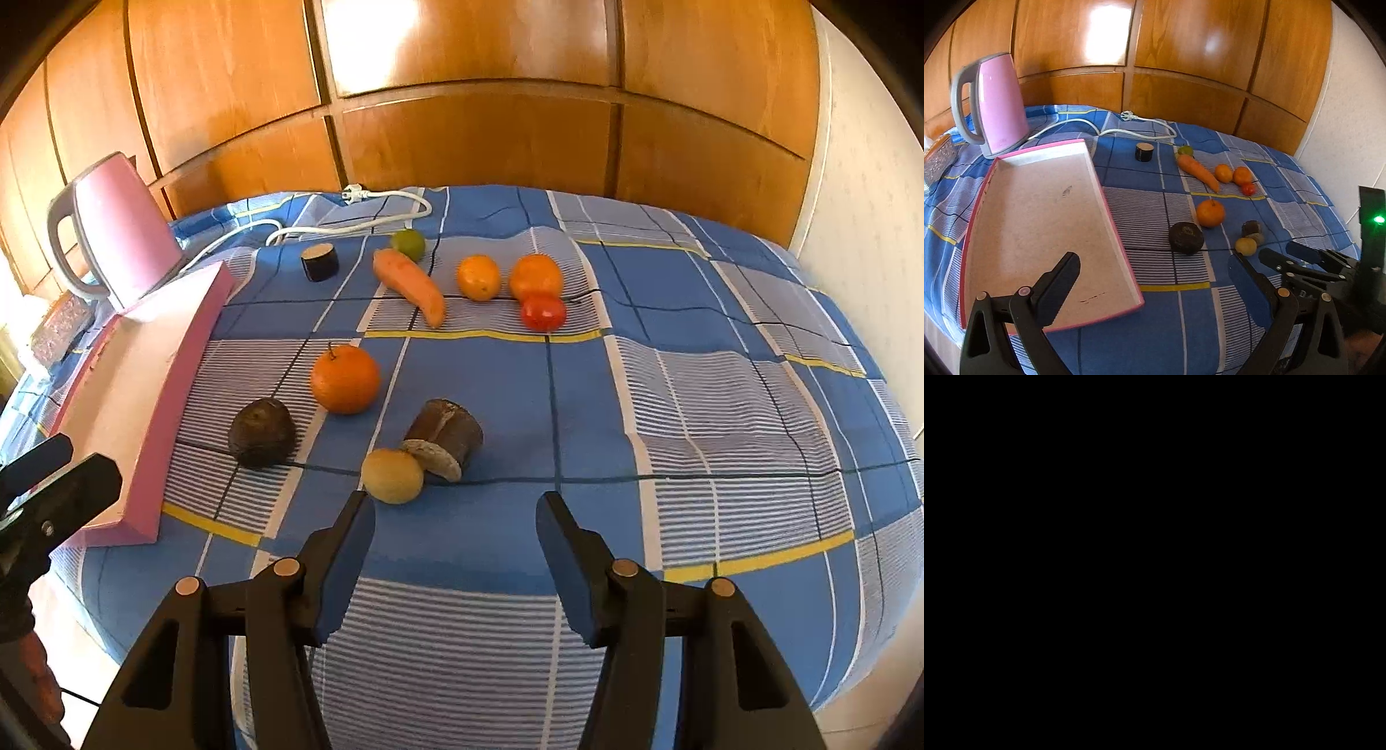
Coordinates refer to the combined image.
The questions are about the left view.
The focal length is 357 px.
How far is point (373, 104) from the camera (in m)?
0.35
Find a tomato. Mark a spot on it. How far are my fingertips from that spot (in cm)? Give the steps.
Where the fingertips would meet: pixel (457, 499), depth ~ 12.9 cm
Tomato: pixel (543, 312), depth ~ 21.9 cm
Forward = object depth - fingertip depth = 21.9 - 12.9 = 9.0 cm
Right of the fingertips ~ 5.6 cm
Down from the fingertips ~ -9.4 cm
Straight-line distance = sqrt(forward**2 + right**2 + down**2) = sqrt(9.0**2 + 5.6**2 + (-9.4)**2) = 14.2 cm
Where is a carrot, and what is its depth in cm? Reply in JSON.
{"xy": [411, 286], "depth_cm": 25.1}
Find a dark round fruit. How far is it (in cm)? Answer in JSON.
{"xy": [260, 431], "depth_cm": 16.4}
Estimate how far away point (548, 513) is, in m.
0.10
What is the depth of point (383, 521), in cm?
15.0
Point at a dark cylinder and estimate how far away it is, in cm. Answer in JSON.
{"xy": [320, 263], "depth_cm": 29.0}
